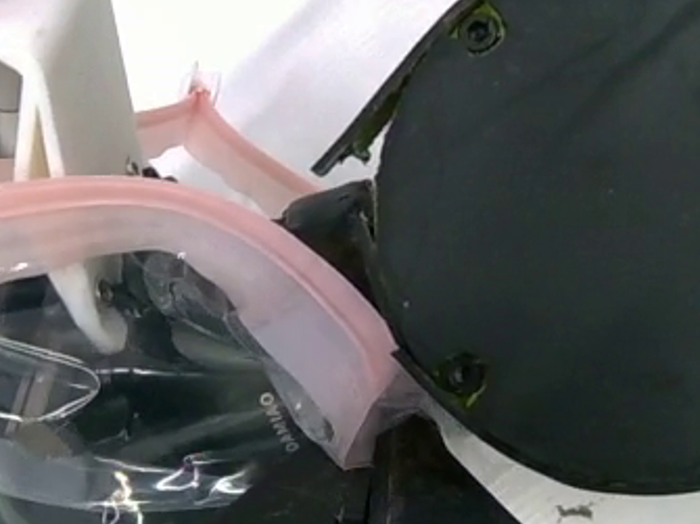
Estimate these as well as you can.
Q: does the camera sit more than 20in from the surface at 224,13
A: no
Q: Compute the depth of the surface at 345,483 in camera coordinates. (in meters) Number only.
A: 0.094
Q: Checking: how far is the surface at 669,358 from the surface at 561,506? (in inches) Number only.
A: 8.1
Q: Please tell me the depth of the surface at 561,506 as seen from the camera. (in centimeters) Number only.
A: 27.4
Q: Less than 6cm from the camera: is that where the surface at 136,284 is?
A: no
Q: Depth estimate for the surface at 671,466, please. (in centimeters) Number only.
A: 8.5
